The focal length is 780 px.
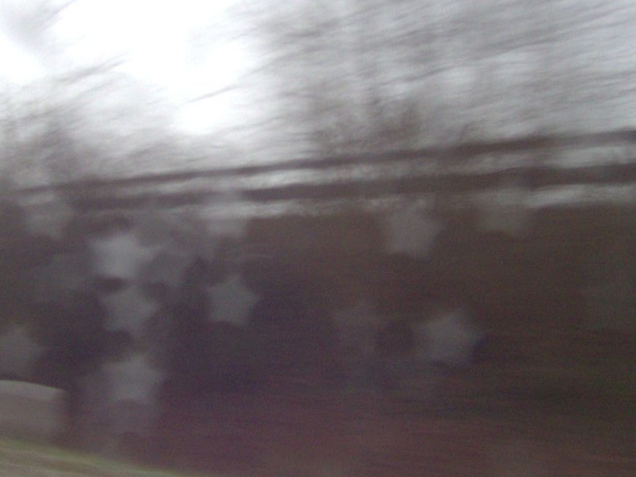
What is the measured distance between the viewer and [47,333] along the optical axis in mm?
11267

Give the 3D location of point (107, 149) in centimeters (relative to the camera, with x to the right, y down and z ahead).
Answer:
(-320, -134, 1166)

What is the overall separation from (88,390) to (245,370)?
280cm

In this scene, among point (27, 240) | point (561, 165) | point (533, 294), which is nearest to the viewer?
point (533, 294)

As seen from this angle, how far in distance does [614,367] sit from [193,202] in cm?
545

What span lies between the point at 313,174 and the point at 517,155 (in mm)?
4011

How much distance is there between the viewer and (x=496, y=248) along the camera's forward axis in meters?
8.45

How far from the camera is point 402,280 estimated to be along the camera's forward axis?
9199 millimetres

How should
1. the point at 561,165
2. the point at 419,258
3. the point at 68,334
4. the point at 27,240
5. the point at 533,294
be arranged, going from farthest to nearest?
1. the point at 27,240
2. the point at 68,334
3. the point at 419,258
4. the point at 561,165
5. the point at 533,294

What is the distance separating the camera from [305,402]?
945 cm

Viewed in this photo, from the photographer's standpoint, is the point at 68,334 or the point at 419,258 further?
the point at 68,334

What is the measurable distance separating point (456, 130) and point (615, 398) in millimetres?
3020

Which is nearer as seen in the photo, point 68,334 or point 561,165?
point 561,165

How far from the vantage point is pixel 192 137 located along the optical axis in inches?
399

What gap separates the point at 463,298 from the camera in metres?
8.86

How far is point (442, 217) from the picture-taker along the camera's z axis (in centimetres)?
922

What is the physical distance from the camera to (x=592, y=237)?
7892 millimetres

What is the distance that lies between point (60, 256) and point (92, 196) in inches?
40.3

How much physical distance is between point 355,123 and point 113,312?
17.1ft

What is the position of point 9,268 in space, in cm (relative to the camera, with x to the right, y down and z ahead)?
(-500, 45, 1206)

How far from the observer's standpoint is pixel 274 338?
10359 mm

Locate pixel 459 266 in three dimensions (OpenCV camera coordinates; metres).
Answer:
(1.58, 0.33, 9.40)

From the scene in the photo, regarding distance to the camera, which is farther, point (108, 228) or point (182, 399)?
point (108, 228)
